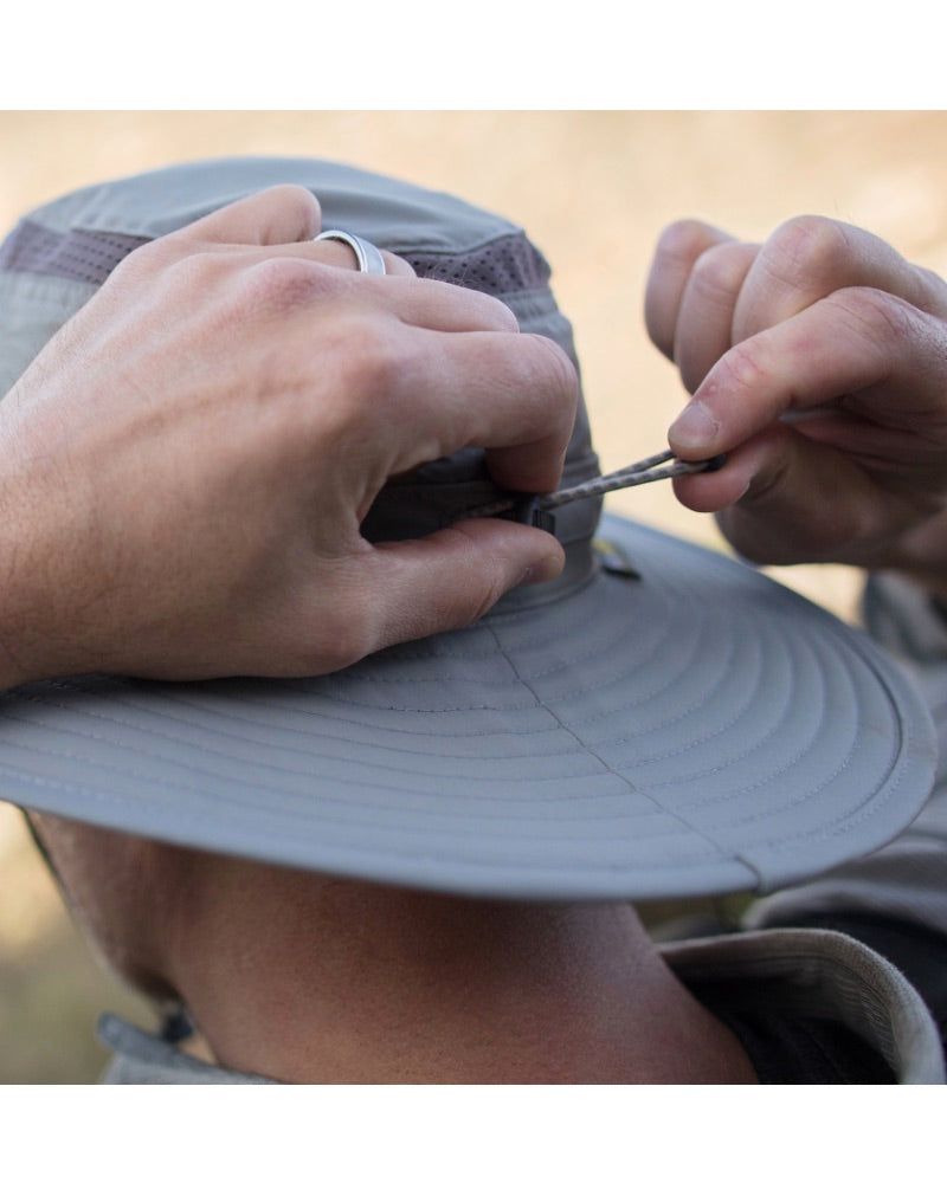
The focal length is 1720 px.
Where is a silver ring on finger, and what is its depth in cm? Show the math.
Position in the image: (360, 250)
Edges: (324, 230), (384, 267)
Size in the image = √((384 - 324)² + (267 - 230)²) = 70 px
Actual size ≈ 2.1 cm
Distance = focal length × actual size / size in the image = 1720 × 2.1 / 70 = 51.6 cm
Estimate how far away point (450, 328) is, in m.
0.500
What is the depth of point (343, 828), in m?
0.452
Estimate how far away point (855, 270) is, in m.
0.596
